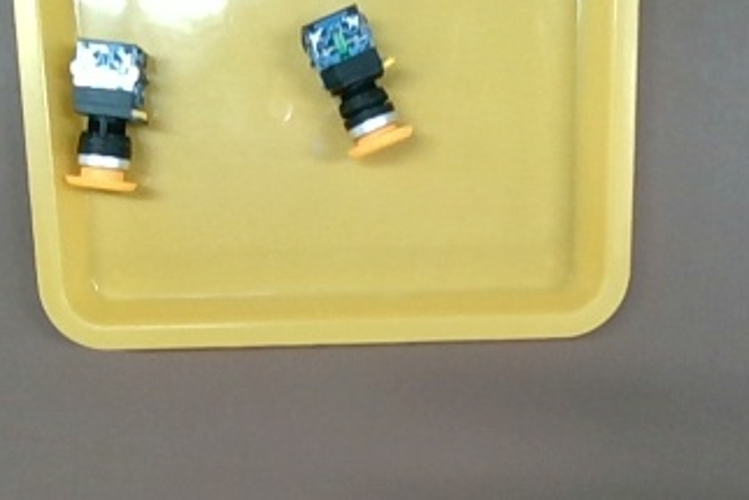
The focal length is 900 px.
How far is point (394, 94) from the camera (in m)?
0.52
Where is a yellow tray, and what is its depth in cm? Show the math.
Location: (331, 254)
Endpoints: (21, 102), (635, 86)
Span in pixels = sqrt((635 - 21)^2 + (102 - 86)^2) = 614 px
Physical span: about 33.5 cm
Depth = focal length * physical span / span in pixels = 900 * 33.5 / 614 = 49.1 cm
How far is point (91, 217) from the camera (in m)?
0.53
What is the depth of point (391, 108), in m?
0.49
